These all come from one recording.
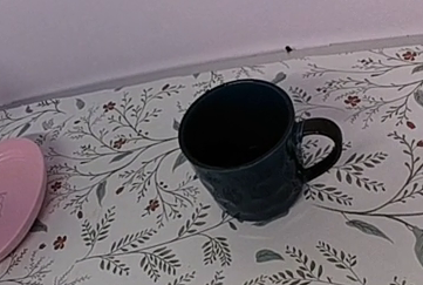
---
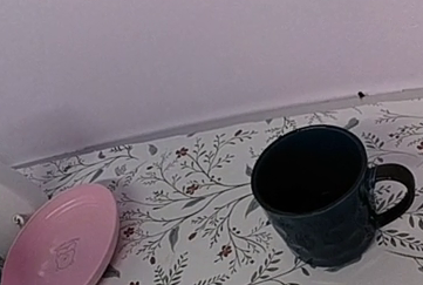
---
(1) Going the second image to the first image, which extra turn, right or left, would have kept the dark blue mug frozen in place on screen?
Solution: left
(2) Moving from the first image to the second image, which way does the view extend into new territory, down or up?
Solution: up
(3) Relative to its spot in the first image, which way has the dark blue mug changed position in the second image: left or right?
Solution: right
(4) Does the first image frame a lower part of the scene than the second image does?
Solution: yes
